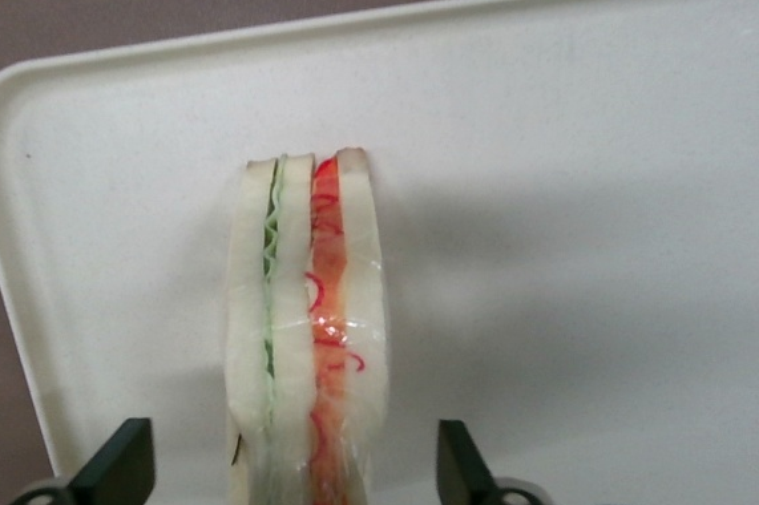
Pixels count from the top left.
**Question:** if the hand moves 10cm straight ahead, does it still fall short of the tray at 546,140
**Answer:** No.

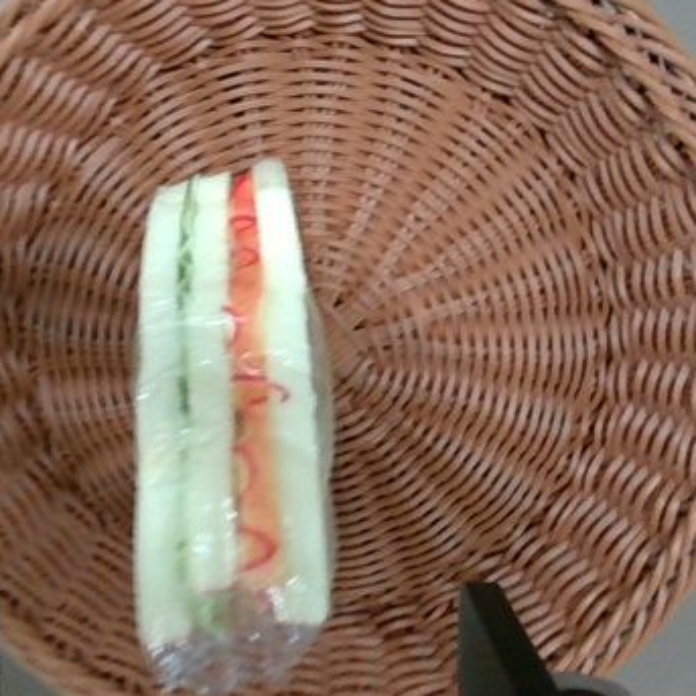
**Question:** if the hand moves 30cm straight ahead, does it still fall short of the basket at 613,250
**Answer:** No.

